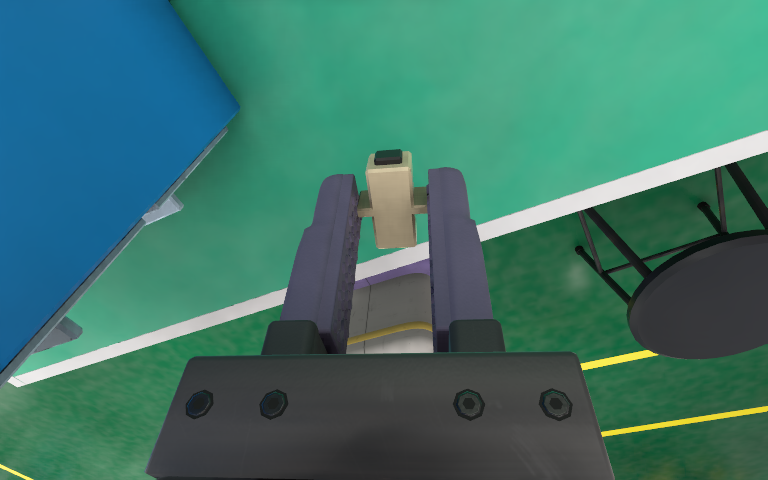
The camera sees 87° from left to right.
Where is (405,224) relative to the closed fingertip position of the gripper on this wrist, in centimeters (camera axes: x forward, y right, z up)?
(-0.5, 0.4, -1.1)

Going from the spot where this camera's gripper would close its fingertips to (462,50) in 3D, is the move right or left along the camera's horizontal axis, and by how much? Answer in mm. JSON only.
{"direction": "right", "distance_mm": 33}

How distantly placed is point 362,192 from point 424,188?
2.0cm

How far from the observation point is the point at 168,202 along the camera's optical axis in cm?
20.2

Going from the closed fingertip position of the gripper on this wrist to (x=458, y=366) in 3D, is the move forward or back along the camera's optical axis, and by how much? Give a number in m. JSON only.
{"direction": "back", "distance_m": 0.062}

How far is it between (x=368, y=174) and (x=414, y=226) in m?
0.02

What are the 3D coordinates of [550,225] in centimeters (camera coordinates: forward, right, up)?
(119.2, 48.7, 4.2)

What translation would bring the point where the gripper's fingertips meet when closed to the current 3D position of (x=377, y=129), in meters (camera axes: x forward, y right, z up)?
(0.081, -0.006, 0.042)

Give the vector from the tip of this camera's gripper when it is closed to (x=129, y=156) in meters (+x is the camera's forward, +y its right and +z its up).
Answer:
(0.003, -0.086, 0.012)

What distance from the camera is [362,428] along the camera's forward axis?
6.3 cm

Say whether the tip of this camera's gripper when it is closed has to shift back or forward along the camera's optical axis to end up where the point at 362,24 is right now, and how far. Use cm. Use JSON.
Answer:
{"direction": "forward", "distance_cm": 5.1}

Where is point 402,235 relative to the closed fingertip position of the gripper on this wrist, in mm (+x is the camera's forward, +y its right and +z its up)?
(-3, 3, -14)

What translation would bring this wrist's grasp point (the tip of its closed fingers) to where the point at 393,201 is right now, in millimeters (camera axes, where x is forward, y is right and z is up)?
(-9, 0, -4)

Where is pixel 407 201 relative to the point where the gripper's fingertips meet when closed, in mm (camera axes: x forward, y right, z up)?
(-10, 4, -4)

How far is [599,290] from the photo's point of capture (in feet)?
4.39

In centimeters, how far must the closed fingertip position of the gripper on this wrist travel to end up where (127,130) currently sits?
9.1

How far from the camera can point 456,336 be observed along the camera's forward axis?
0.266ft

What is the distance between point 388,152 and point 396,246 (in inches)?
1.17

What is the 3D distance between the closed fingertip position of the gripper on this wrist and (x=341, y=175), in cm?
1.8

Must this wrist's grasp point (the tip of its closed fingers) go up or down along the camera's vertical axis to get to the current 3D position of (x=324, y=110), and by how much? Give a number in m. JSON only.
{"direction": "up", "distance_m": 0.050}
